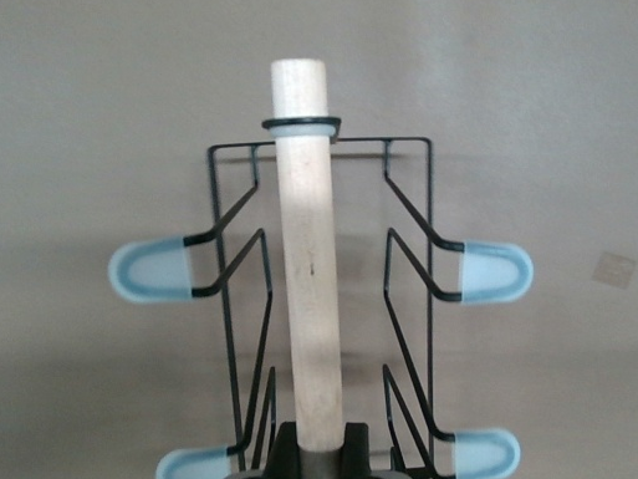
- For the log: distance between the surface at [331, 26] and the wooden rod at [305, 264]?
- About 25.0 centimetres.
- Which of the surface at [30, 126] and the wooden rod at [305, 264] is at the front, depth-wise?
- the wooden rod at [305, 264]
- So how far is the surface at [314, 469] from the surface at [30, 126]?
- About 31.6 centimetres.
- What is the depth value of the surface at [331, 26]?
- It's 32.9 centimetres away.
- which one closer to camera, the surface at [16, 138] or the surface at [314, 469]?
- It's the surface at [314, 469].
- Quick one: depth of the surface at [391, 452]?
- Maybe 36.0 centimetres.
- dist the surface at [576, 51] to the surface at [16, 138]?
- Around 38.6 centimetres, point to point.
